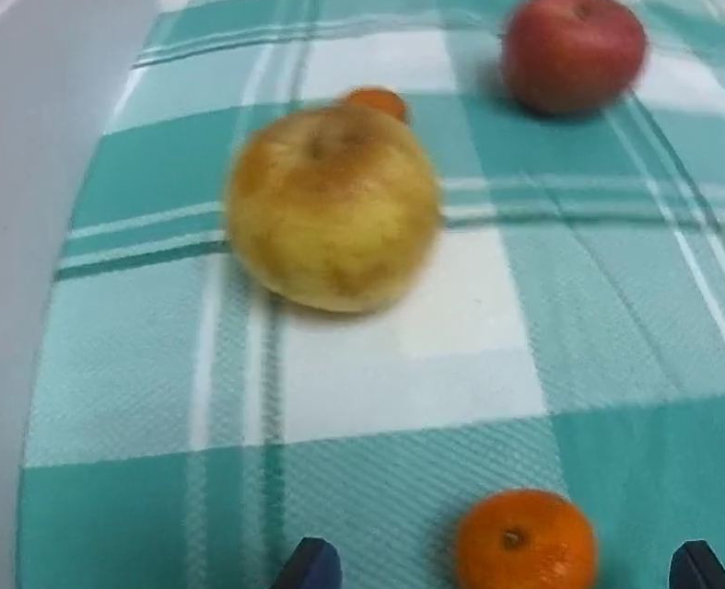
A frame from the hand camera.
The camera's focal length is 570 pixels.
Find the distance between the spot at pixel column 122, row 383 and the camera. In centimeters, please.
Around 17.3 cm.

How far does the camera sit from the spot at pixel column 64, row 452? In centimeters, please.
It's about 15.9 cm away.

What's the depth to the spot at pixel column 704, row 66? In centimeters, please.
Estimated at 30.4 cm.

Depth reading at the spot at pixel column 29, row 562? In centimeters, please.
Roughly 13.7 cm.

